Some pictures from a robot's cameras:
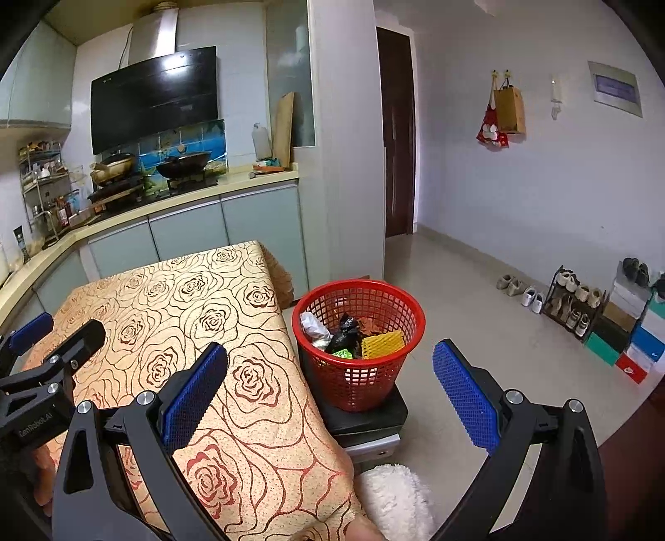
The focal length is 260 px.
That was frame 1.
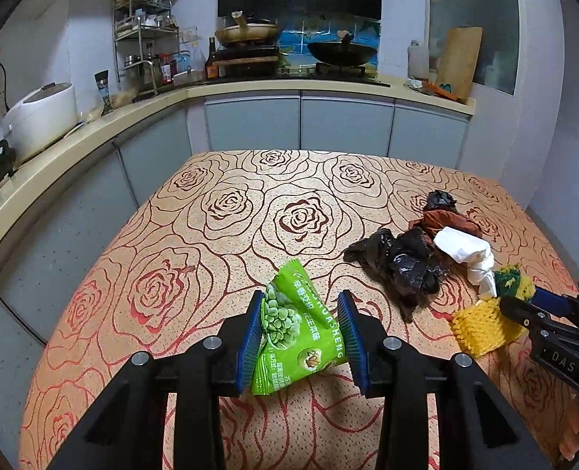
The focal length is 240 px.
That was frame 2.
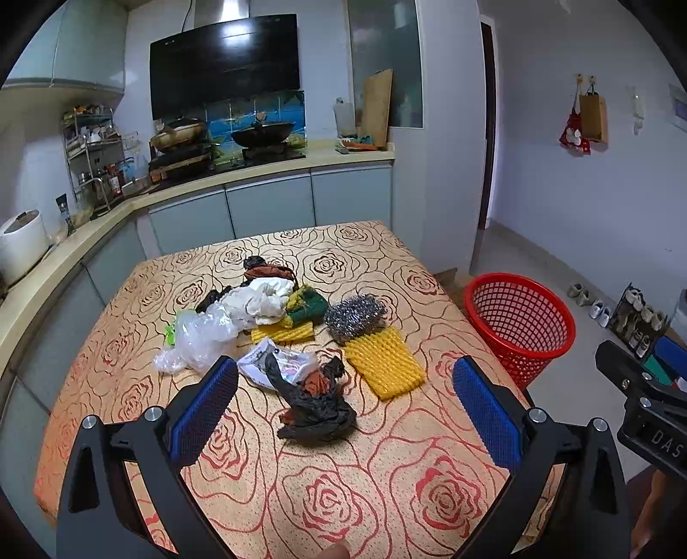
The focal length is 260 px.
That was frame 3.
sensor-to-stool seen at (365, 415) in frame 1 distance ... 0.417 metres
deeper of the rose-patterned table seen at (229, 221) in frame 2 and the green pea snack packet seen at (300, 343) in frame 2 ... The rose-patterned table
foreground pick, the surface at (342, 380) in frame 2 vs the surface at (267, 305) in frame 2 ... The surface at (267, 305) in frame 2
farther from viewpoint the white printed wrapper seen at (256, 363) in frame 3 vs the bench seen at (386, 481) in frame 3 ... The white printed wrapper
